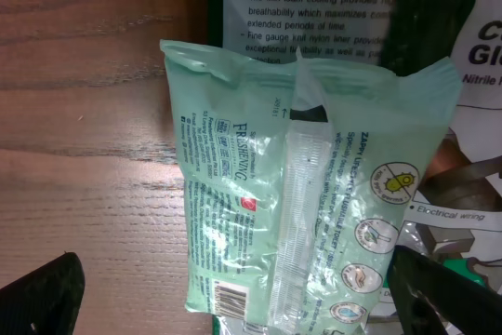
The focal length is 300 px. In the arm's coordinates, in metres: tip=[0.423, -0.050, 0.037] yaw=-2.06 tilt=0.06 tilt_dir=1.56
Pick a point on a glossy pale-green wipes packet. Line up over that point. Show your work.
Glossy pale-green wipes packet: pixel (242, 186)
Where the gripper would land: (232, 239)
Error right in the picture ≈ 0.003 m
Error up in the picture ≈ 0.023 m
Picture right, in the arm's axes = (cos(yaw), sin(yaw)) = (cos(-2.06), sin(-2.06)) = (-0.470, -0.883)
Picture up, in the arm's axes = (-sin(yaw), cos(yaw)) = (0.883, -0.470)
Move = error right × picture right + error up × picture up = 0.003 × (-0.470, -0.883) + 0.023 × (0.883, -0.470) = (0.019, -0.013) m
New position = tip + move = (0.423, -0.050) + (0.019, -0.013) = (0.442, -0.063) m
Distance to move = √(0.019² + (-0.013)²) = 0.023 m
Already lined up (within 0.02 m)? 0.023 ≥ 0.02, so no
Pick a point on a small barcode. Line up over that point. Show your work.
Small barcode: pixel (231, 300)
Where the gripper would land: (232, 239)
Error right in the picture ≈ -0.001 m
Error up in the picture ≈ -0.037 m
Picture right, in the arm's axes = (cos(yaw), sin(yaw)) = (cos(-2.06), sin(-2.06)) = (-0.470, -0.883)
Picture up, in the arm's axes = (-sin(yaw), cos(yaw)) = (0.883, -0.470)
Move = error right × picture right + error up × picture up = -0.001 × (-0.470, -0.883) + (-0.037) × (0.883, -0.470) = (-0.032, 0.018) m
New position = tip + move = (0.423, -0.050) + (-0.032, 0.018) = (0.391, -0.032) m
Distance to move = √((-0.032)² + 0.018²) = 0.037 m
Already lined up (within 0.02 m)? 0.037 ≥ 0.02, so no
